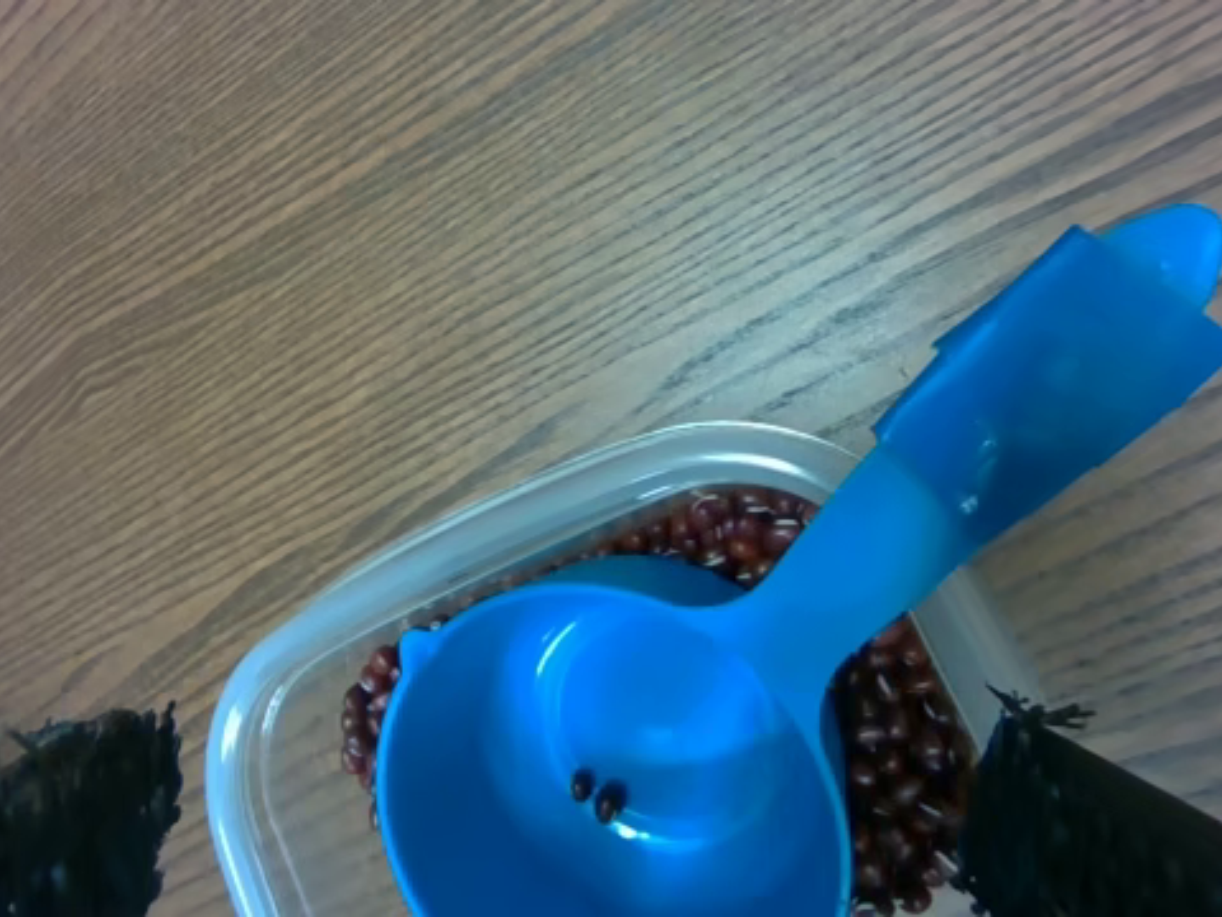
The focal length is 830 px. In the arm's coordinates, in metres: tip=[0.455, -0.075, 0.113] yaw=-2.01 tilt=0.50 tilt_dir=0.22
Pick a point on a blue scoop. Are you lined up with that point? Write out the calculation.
Blue scoop: at (637, 673)
Spot straight below the gripper: (738, 578)
Gap right in the picture ≈ -0.017 m
Gap up in the picture ≈ -0.016 m
Picture right, in the arm's axes = (cos(yaw), sin(yaw)) = (cos(-2.01), sin(-2.01)) = (-0.425, -0.905)
Picture up, in the arm's axes = (-sin(yaw), cos(yaw)) = (0.905, -0.425)
Move = gap right · picture right + gap up · picture up = -0.017 · (-0.425, -0.905) + (-0.016) · (0.905, -0.425) = (-0.007, 0.022) m
New position = tip + move = (0.455, -0.075) + (-0.007, 0.022) = (0.448, -0.053) m
Distance to move = √((-0.007)² + 0.022²) = 0.023 m
Lined up (within 0.02 m)? 0.023 ≥ 0.02, so no
